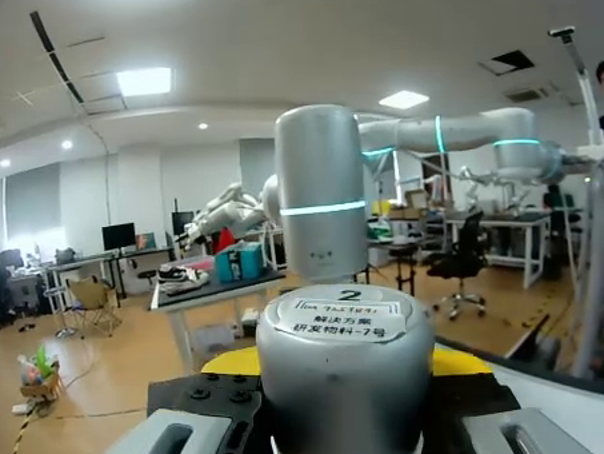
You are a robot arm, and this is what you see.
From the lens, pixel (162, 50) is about 1.98 m away.
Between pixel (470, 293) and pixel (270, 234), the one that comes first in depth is pixel (470, 293).
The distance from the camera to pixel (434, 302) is 2.54 m.
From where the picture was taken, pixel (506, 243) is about 3.09 m away.
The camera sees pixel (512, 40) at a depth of 1.75 m.
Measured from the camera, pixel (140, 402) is 1.44 m away.
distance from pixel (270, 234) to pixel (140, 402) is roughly 3.76 m
